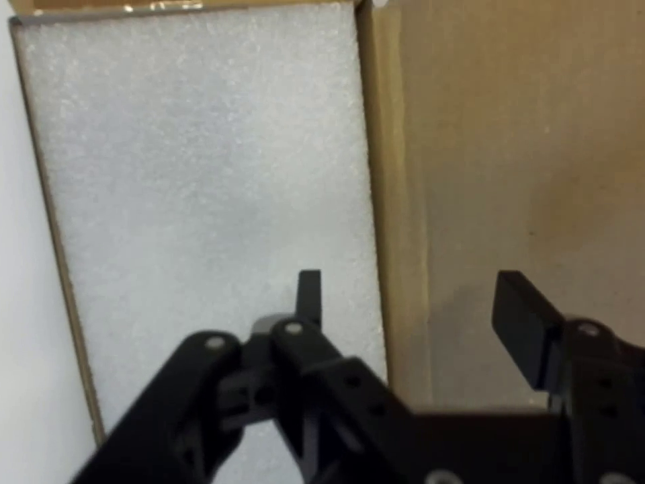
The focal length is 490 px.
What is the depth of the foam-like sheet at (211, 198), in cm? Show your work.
Real size ~ 12.1 cm
Endpoints: (59, 228), (367, 169)
Size in the image = sqrt((367 - 59)**2 + (228 - 169)**2) = 314 px
Distance from the camera = focal length * real size / size in the image = 490 * 12.1 / 314 = 18.9 cm
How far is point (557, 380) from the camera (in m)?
0.124
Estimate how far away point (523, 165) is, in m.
0.207
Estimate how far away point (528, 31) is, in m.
0.201
